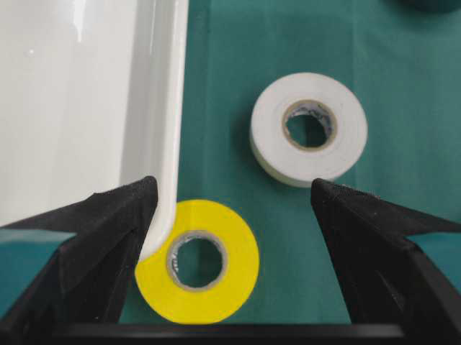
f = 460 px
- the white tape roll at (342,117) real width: 2.9 in.
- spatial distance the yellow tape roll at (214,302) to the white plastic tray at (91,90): 6.5 in.
